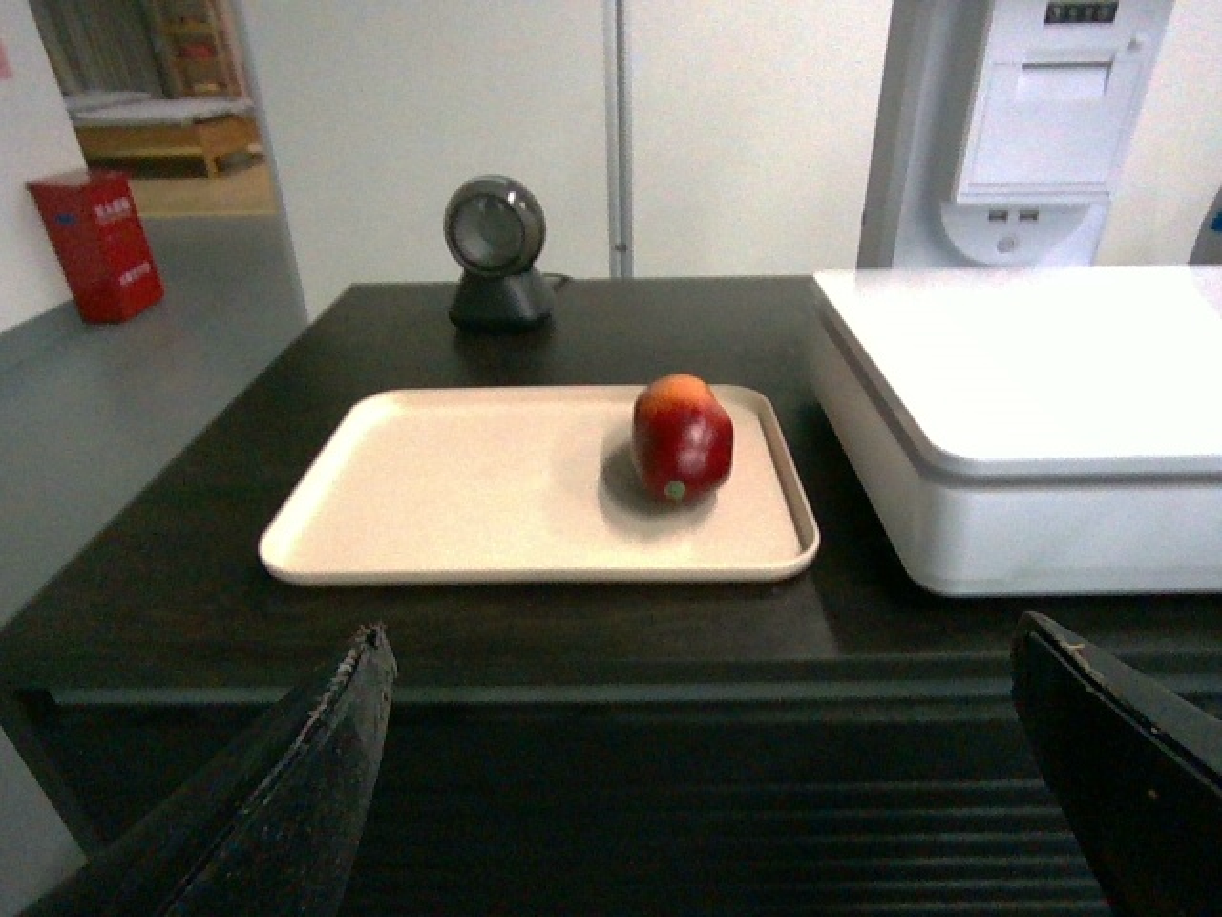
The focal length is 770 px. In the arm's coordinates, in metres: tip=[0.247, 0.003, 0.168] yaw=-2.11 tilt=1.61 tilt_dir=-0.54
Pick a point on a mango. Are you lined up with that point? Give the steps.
Mango: pixel (682, 438)
Spot straight below the gripper: below the picture
Error right in the picture ≈ 0.023 m
Error up in the picture ≈ 0.306 m
Picture right, in the arm's axes = (cos(yaw), sin(yaw)) = (cos(-2.11), sin(-2.11)) = (-0.513, -0.858)
Picture up, in the arm's axes = (-sin(yaw), cos(yaw)) = (0.858, -0.513)
Move = error right * picture right + error up * picture up = 0.023 * (-0.513, -0.858) + 0.306 * (0.858, -0.513) = (0.251, -0.177) m
New position = tip + move = (0.247, 0.003) + (0.251, -0.177) = (0.498, -0.174) m
Length of the move = sqrt(0.251^2 + (-0.177)^2) = 0.307 m
Lined up (within 0.02 m)? 0.307 >= 0.02, so no
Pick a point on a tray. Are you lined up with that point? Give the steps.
Tray: pixel (459, 488)
Spot straight below the gripper: below the picture
Error right in the picture ≈ -0.112 m
Error up in the picture ≈ 0.342 m
Picture right, in the arm's axes = (cos(yaw), sin(yaw)) = (cos(-2.11), sin(-2.11)) = (-0.513, -0.858)
Picture up, in the arm's axes = (-sin(yaw), cos(yaw)) = (0.858, -0.513)
Move = error right * picture right + error up * picture up = -0.112 * (-0.513, -0.858) + 0.342 * (0.858, -0.513) = (0.351, -0.079) m
New position = tip + move = (0.247, 0.003) + (0.351, -0.079) = (0.598, -0.076) m
Length of the move = sqrt(0.351^2 + (-0.079)^2) = 0.360 m
Lined up (within 0.02 m)? 0.360 >= 0.02, so no
